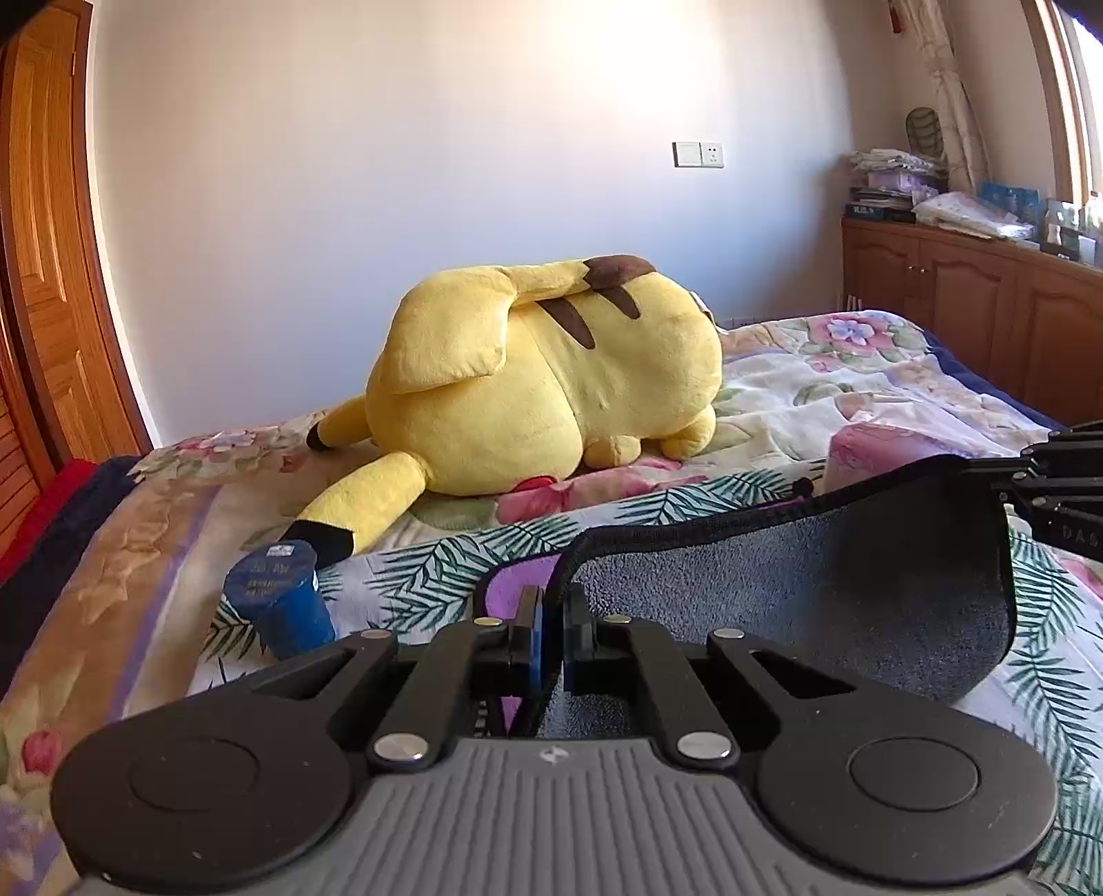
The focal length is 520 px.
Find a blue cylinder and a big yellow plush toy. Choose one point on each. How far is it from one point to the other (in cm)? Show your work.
Blue cylinder: at (280, 597), depth ≈ 27.7 cm
Big yellow plush toy: at (545, 373), depth ≈ 49.6 cm
Gap across the image ≈ 23.6 cm
Depth gap = 49.6 - 27.7 = 21.9 cm
Distance = sqrt(gap across the image^2 + depth gap^2) = sqrt(23.6^2 + 21.9^2) = 32.2 cm
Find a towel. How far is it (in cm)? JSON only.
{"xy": [828, 593], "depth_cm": 17.7}
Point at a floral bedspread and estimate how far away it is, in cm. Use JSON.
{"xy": [862, 387], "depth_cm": 66.5}
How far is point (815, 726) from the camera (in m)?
0.061
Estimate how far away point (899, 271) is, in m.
1.310
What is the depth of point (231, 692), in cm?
6.5
